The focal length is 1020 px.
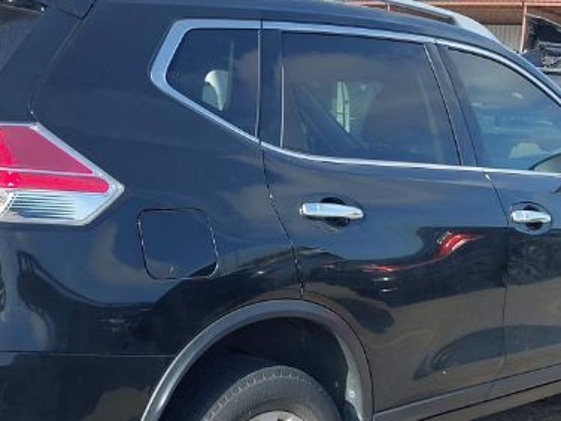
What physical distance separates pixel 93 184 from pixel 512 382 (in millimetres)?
2132

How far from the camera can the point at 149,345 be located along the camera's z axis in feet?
8.62

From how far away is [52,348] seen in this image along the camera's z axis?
2.47 meters

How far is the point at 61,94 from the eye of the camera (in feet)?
8.70

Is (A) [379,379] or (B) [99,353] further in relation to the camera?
(A) [379,379]

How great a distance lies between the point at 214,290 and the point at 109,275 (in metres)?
0.34

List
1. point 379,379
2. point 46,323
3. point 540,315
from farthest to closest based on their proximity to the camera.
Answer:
point 540,315
point 379,379
point 46,323

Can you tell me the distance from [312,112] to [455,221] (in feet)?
2.22

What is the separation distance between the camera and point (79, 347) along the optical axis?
8.21 ft

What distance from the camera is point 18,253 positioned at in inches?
96.3

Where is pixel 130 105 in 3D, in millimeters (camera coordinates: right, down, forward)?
(-402, -280, 2765)

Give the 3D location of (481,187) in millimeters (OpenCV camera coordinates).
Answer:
(729, -81, 3785)

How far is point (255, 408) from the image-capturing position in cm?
291

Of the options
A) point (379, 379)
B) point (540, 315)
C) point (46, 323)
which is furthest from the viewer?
point (540, 315)

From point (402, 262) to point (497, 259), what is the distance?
1.87 ft

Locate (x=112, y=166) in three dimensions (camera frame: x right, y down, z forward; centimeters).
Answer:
(-43, -11, 263)

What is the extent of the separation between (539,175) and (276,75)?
55.3 inches

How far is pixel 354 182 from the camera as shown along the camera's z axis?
3.29 m

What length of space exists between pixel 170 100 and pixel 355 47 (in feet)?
3.06

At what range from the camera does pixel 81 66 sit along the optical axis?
107 inches

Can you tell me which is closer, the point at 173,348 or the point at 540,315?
the point at 173,348

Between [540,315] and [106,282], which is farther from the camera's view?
[540,315]

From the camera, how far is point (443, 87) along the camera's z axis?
3.86 meters
